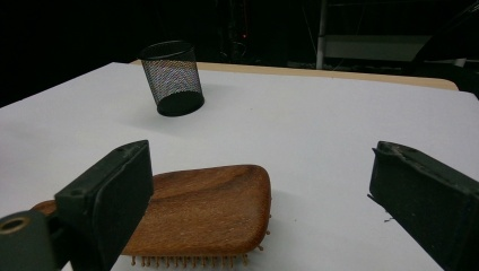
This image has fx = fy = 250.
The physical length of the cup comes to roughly 12.7 cm.
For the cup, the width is 7.5 cm.
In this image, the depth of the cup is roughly 34.4 cm.
